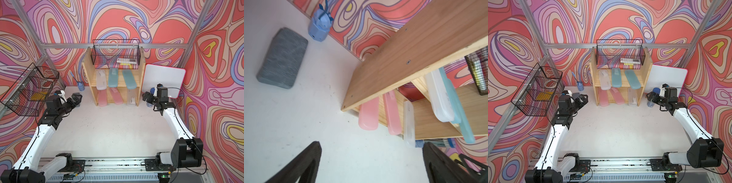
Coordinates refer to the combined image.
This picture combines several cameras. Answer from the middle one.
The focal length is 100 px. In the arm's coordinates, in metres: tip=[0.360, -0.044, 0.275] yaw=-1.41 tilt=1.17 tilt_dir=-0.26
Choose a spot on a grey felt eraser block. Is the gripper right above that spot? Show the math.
Grey felt eraser block: pixel (283, 58)
Going straight down, the gripper lands at: (302, 152)
Gap right in the picture ≈ -0.115 m
Gap up in the picture ≈ 0.197 m
Picture right, in the arm's axes = (cos(yaw), sin(yaw)) = (cos(-1.41), sin(-1.41)) = (0.160, -0.987)
Picture up, in the arm's axes = (-sin(yaw), cos(yaw)) = (0.987, 0.160)
Move = gap right × picture right + gap up × picture up = -0.115 × (0.160, -0.987) + 0.197 × (0.987, 0.160) = (0.176, 0.145) m
New position = tip + move = (0.360, -0.044) + (0.176, 0.145) = (0.536, 0.101) m
Distance to move = √(0.176² + 0.145²) = 0.228 m
Lined up (within 0.02 m)? 0.228 ≥ 0.02, so no
